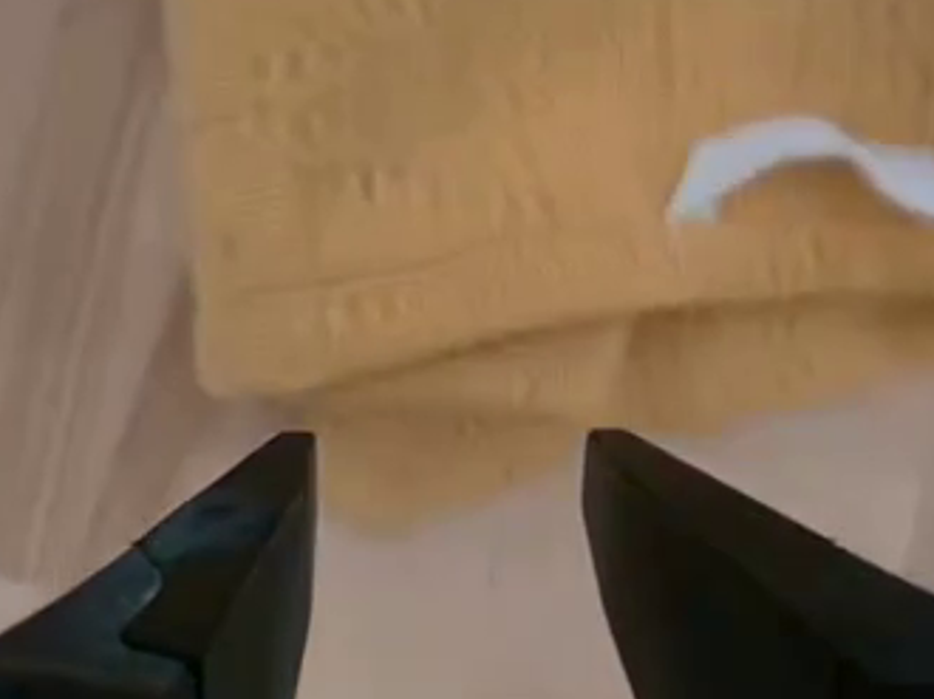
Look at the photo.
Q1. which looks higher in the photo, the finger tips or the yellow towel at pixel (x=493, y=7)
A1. the yellow towel at pixel (x=493, y=7)

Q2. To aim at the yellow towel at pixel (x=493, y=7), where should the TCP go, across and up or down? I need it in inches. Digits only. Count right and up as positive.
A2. (0.4, 2.1)

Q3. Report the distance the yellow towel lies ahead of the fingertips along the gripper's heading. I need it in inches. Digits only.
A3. 2.8

